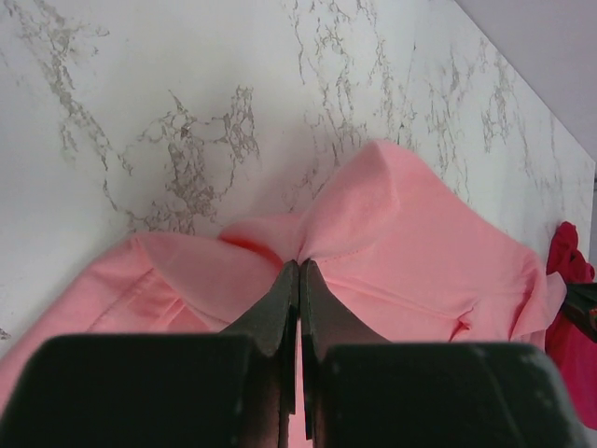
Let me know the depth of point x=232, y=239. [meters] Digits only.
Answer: 0.228
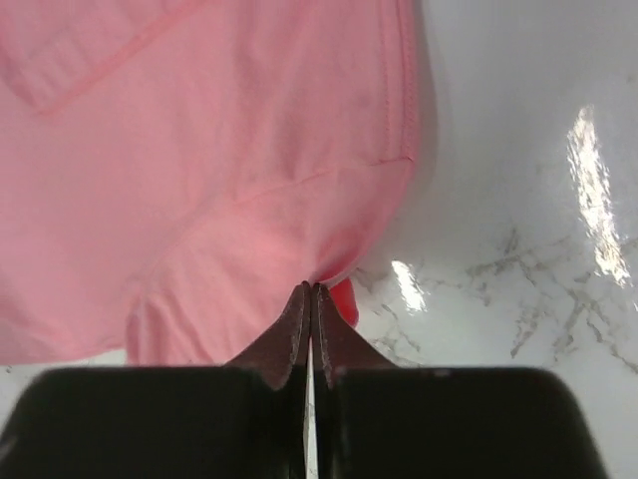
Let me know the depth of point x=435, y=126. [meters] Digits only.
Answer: 0.133
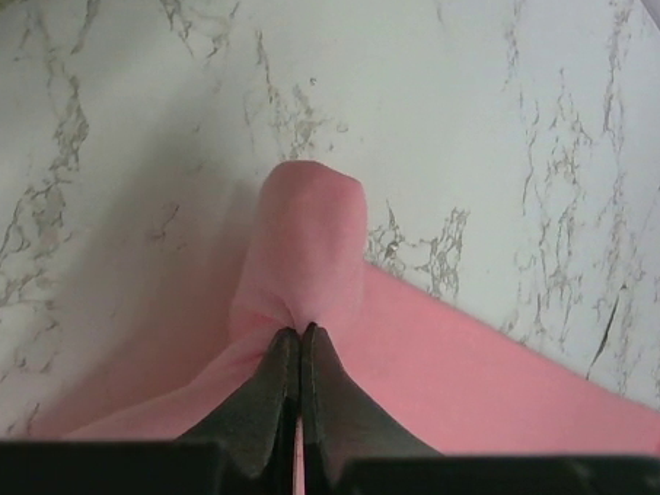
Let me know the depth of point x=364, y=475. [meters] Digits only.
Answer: 0.034
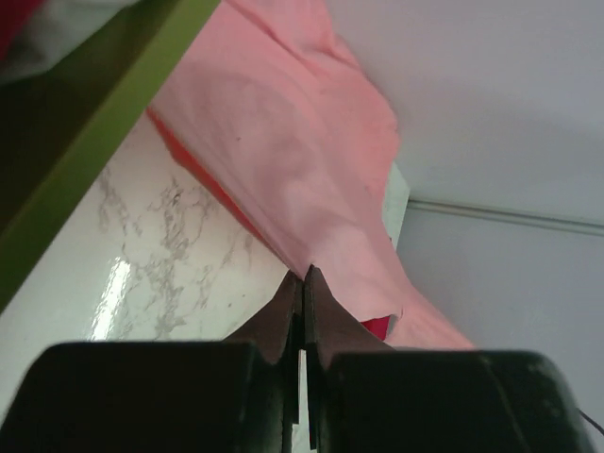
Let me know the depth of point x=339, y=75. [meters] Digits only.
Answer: 0.442
